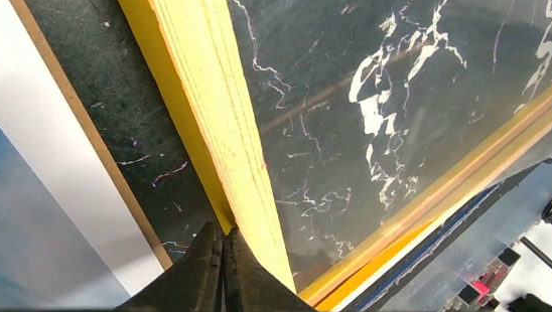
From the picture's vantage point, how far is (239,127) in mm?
134

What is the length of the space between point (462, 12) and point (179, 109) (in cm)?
14.0

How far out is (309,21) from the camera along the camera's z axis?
0.137 meters

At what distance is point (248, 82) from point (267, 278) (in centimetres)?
6.3

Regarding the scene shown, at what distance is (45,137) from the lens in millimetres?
94

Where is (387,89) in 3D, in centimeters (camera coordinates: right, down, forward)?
(4.7, -2.8, 19.3)

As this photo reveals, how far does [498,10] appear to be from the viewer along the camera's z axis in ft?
0.712

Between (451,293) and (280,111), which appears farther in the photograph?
(451,293)

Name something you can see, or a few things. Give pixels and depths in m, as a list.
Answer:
- brown backing board (73, 101): 0.095 m

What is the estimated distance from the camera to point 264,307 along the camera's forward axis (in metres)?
0.078

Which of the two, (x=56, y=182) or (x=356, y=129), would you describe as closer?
(x=56, y=182)

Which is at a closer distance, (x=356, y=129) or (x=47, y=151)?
(x=47, y=151)

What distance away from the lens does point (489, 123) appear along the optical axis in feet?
1.015

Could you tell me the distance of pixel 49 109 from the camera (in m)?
0.091

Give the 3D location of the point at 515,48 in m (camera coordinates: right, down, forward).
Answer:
(0.132, -0.059, 0.260)

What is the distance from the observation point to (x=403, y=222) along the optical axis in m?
0.295

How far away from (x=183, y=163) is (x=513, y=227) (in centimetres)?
71.1

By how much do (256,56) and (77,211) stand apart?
0.221 feet
